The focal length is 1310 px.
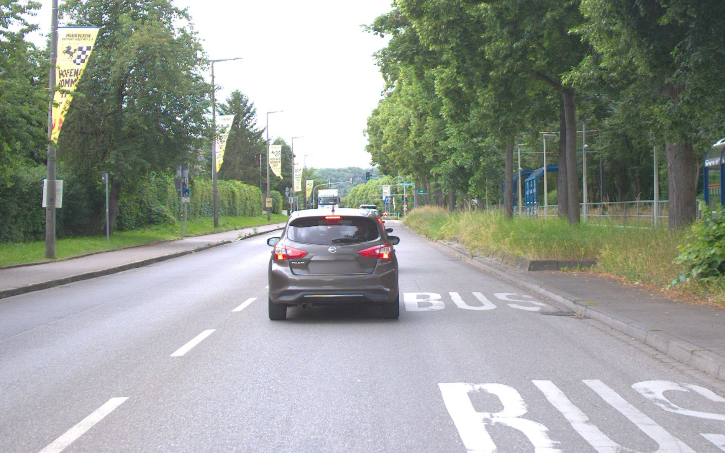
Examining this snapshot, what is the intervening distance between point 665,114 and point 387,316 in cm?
944

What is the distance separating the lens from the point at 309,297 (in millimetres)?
16694

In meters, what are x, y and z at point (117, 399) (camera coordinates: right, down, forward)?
(-2.00, 1.40, 10.73)

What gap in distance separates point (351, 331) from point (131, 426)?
7.05 m

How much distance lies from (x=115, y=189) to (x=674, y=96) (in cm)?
4028

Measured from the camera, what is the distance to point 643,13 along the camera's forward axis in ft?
66.6

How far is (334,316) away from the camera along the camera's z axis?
18379 millimetres

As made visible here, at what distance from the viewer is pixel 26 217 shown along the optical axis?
158 feet

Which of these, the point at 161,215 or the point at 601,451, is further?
the point at 161,215

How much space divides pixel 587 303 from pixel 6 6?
18571 millimetres

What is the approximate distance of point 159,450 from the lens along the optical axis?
8342 millimetres

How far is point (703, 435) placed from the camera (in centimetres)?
877

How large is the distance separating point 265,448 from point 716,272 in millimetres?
13152

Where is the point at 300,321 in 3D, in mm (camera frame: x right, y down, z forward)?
(-832, 1267, 17689)

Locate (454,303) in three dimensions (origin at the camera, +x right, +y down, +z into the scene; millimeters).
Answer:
(1447, 1193, 20594)

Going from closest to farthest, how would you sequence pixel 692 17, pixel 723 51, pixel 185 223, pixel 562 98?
pixel 723 51
pixel 692 17
pixel 562 98
pixel 185 223

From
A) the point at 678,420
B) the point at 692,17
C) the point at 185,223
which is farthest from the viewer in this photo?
the point at 185,223

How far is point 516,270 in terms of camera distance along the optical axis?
2976cm

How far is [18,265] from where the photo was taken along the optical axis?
33755 mm

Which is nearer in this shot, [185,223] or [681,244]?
[681,244]

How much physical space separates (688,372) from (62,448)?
6.30m

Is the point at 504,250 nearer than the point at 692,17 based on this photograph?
No

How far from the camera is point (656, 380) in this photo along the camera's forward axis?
11515 mm
